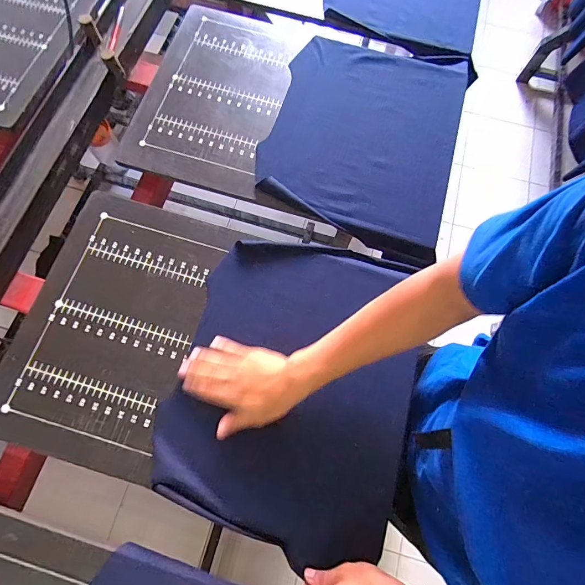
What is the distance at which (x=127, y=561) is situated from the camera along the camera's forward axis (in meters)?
0.523

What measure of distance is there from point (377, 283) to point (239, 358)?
0.252m

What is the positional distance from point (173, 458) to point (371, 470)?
0.294 metres

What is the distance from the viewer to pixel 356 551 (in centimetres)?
54.3

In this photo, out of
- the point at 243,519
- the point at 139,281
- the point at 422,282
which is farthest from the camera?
the point at 139,281

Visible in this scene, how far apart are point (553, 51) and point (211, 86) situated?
70.23 inches

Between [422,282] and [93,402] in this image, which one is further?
[93,402]

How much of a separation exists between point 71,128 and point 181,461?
2.025 ft

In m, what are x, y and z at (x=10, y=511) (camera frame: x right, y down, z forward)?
(-0.385, 0.295, 0.550)

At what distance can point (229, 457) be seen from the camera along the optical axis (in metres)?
0.572

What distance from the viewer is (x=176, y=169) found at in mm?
680

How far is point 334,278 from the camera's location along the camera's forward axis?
62.4 centimetres

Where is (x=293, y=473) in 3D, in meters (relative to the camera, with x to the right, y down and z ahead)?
(0.003, 0.263, 0.581)

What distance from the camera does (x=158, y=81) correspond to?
72.7 centimetres

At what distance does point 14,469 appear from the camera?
58.6cm

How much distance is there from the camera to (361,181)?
26.62 inches

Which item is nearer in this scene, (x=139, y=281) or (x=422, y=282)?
(x=422, y=282)

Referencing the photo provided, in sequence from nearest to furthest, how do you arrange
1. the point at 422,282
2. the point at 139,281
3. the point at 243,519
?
the point at 422,282, the point at 243,519, the point at 139,281

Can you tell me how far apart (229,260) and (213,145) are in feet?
0.797

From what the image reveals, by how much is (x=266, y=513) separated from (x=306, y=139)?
24.11 inches

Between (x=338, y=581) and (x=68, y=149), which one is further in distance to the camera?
(x=68, y=149)

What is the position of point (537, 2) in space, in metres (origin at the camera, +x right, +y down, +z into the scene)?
(1.346, -1.597, 1.913)

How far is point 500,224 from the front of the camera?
38.1 cm
